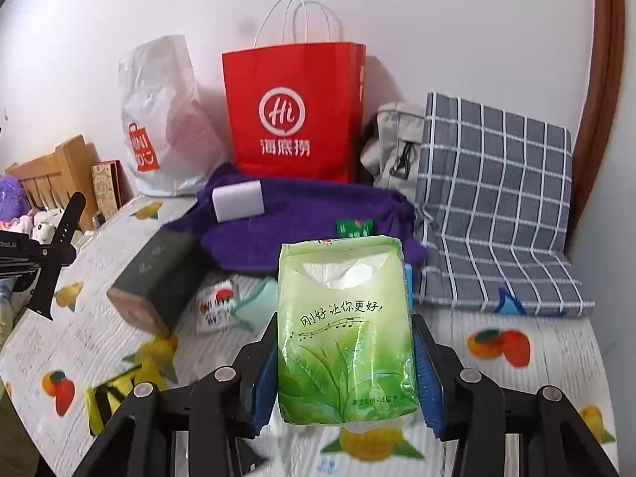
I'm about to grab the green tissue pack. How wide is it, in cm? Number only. 4.9
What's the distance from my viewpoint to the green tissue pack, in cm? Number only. 9.5
